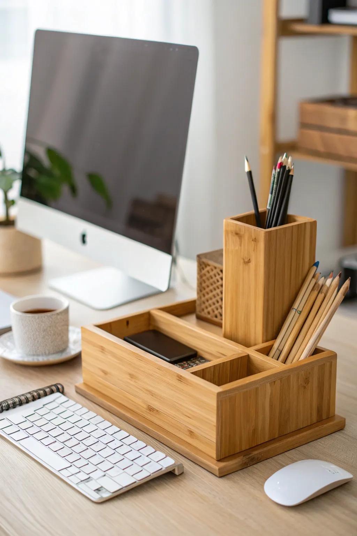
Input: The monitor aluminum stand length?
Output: About 0.2 metres
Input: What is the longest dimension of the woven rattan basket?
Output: About 0.1 metres
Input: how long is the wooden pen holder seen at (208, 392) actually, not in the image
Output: About 0.3 metres
